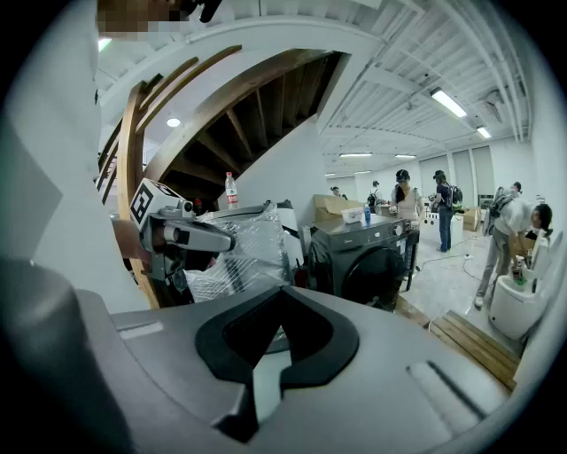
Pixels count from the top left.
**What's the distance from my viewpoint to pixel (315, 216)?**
Close to 212.3 cm.

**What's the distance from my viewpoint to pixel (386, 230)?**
Close to 73.2 cm.

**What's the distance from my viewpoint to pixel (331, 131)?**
Close to 264.6 cm.

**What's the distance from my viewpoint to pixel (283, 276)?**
Close to 80.2 cm.

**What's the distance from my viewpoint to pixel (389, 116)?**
Close to 191.6 cm.

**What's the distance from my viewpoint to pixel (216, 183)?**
Close to 156.5 cm.

